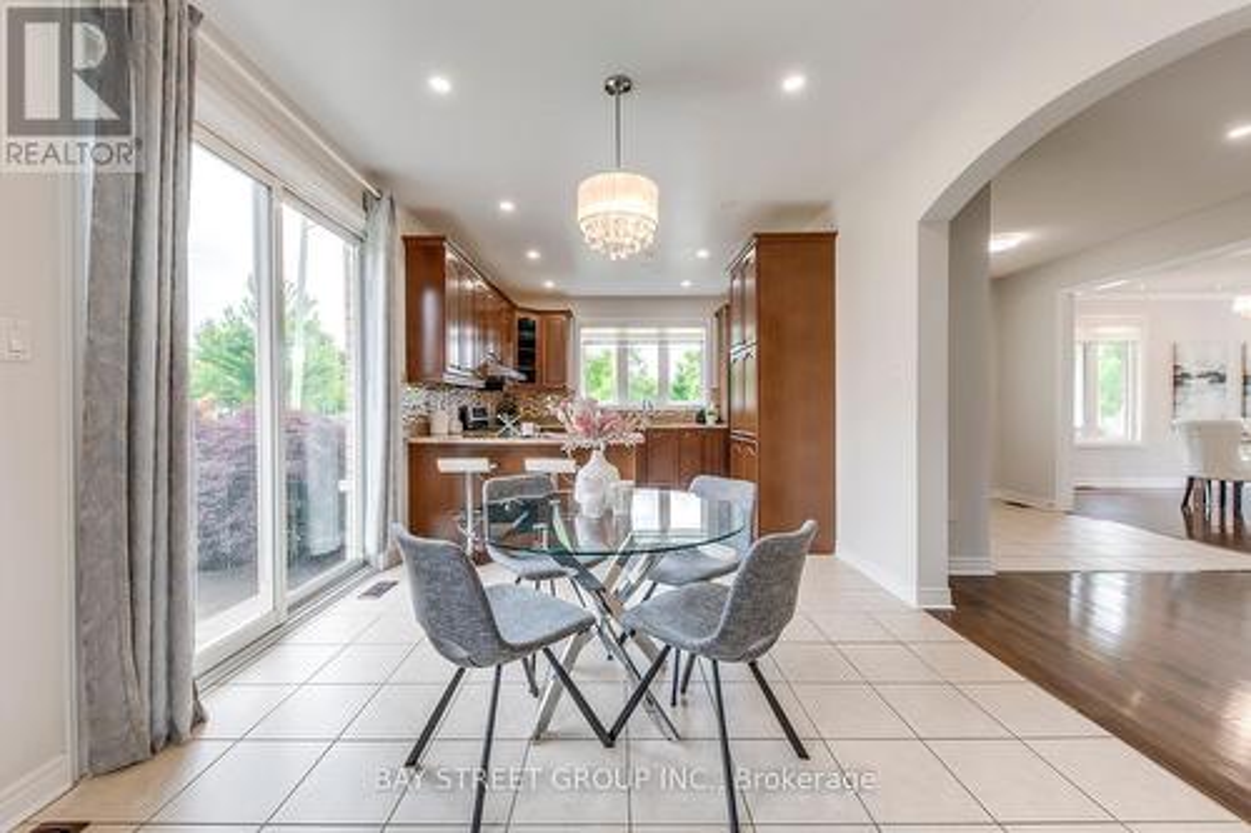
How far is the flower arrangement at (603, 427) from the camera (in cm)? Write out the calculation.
Edge pixels: (558, 421), (641, 417)
Actual size ≈ 35.6 cm
Size in the image = √((641 − 558)² + (421 − 417)²) = 83 px
Focal length ≈ 540 px
Distance = focal length × actual size / size in the image = 540 × 35.6 / 83 = 231.6 cm
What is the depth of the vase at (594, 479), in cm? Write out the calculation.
Edge pixels: (604, 452), (579, 513)
Actual size ≈ 28.5 cm
Size in the image = √((604 − 579)² + (513 − 452)²) = 66 px
Distance = focal length × actual size / size in the image = 540 × 28.5 / 66 = 233.2 cm
